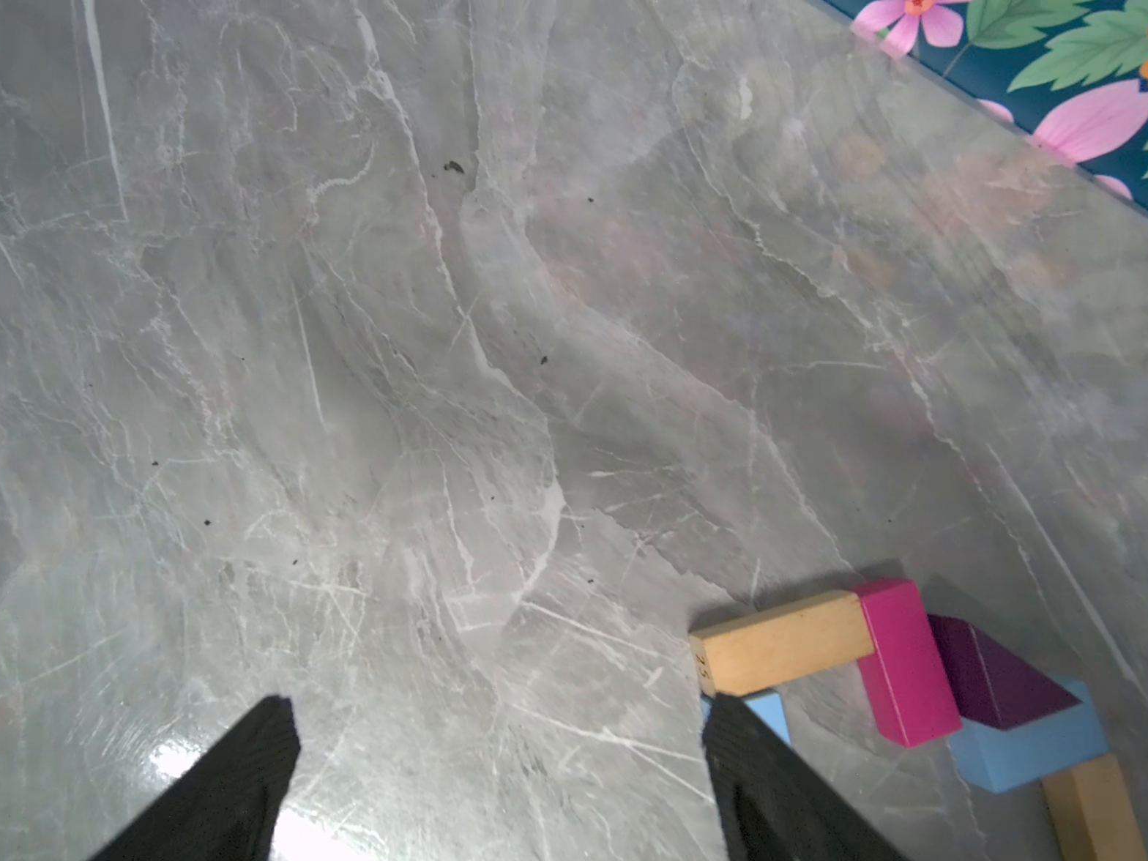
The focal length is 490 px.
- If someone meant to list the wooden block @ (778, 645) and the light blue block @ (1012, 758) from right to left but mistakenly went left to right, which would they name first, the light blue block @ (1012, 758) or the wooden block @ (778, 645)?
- The wooden block.
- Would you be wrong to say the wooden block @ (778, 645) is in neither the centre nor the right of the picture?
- Yes.
